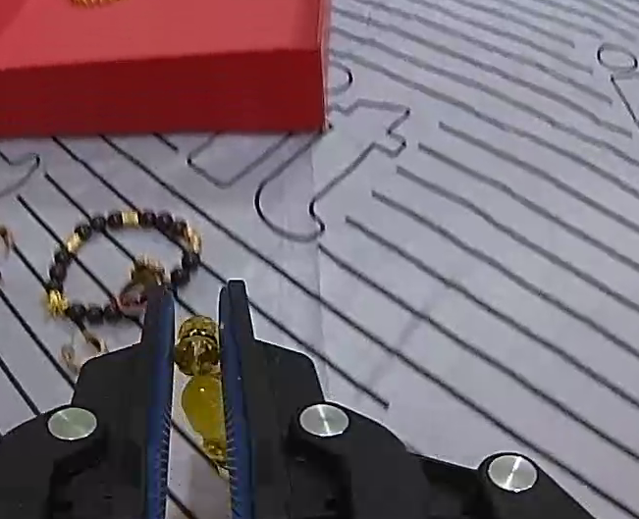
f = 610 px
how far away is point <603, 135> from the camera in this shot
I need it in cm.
28 cm

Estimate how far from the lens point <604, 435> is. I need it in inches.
8 in

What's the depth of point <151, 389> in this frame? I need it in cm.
9 cm

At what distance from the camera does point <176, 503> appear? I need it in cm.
19 cm

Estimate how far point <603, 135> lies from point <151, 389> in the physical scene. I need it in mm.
268 mm

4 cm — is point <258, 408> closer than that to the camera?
no

